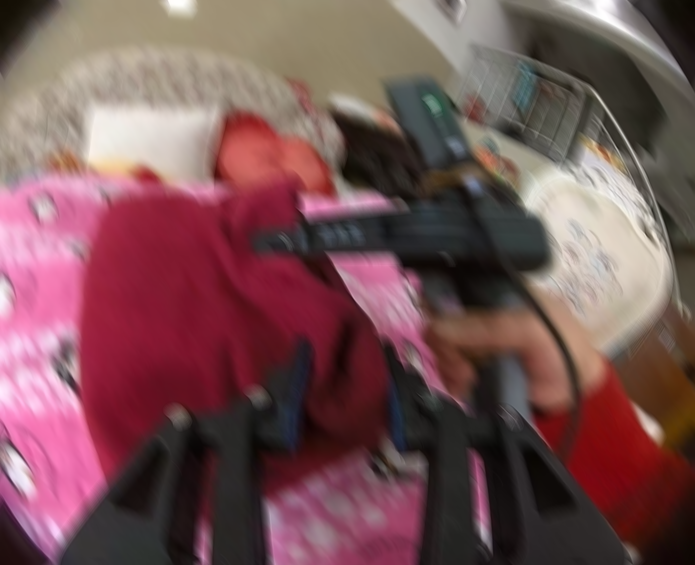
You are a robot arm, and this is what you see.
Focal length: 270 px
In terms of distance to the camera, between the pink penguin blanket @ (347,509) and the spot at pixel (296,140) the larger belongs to the spot at pixel (296,140).
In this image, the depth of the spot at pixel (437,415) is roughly 0.066m.
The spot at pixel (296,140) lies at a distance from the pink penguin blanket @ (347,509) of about 0.942m.
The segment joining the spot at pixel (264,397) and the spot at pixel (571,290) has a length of 0.770m.
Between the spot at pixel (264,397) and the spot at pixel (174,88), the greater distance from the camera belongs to the spot at pixel (174,88).
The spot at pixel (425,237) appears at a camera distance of 0.102m.
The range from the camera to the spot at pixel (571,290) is 0.520m.
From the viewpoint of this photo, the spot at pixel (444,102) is 0.106m away.
